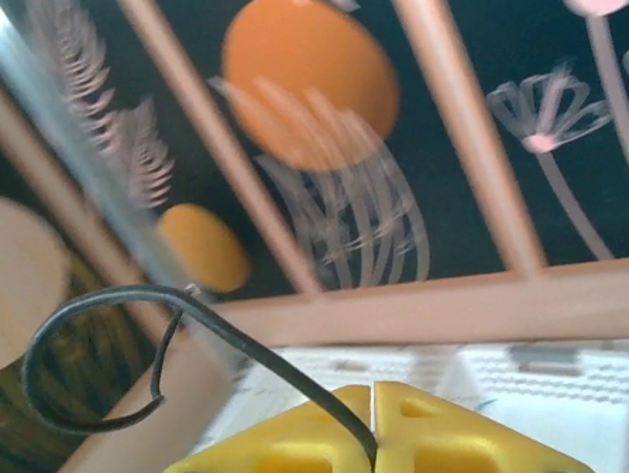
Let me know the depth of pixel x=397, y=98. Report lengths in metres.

approximately 0.619 m

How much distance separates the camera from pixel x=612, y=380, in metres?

approximately 0.558 m

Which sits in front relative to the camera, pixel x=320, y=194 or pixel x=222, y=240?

pixel x=320, y=194

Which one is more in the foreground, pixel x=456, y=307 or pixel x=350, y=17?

pixel x=350, y=17

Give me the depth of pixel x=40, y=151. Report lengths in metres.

approximately 0.875 m

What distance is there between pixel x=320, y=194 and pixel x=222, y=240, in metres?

approximately 0.234 m

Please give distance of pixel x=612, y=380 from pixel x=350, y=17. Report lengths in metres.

approximately 0.471 m

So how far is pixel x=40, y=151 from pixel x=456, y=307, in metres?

approximately 0.663 m

